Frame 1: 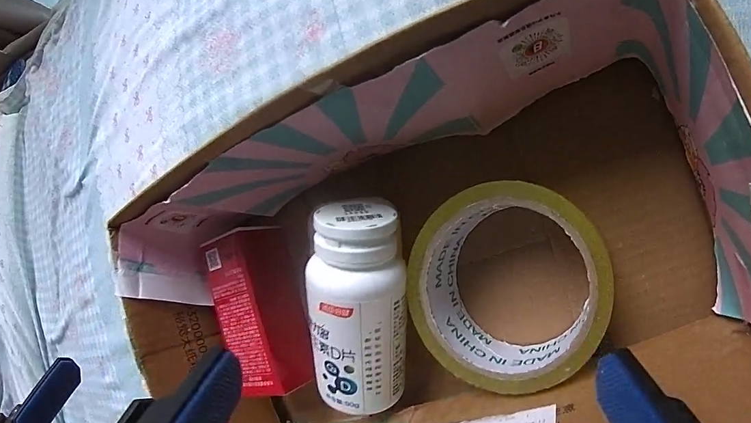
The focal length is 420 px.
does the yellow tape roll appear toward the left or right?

Right

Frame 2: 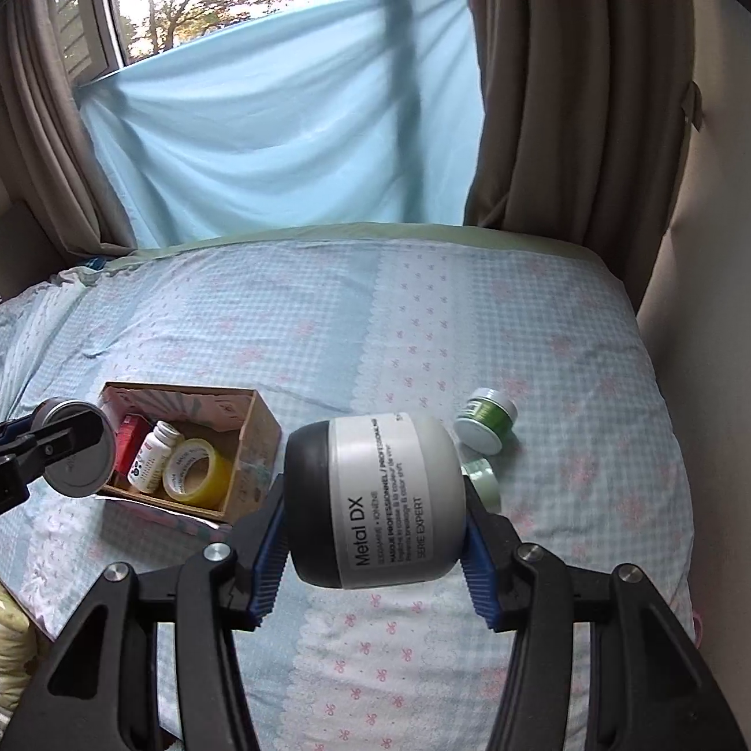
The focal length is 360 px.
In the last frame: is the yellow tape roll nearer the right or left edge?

Left

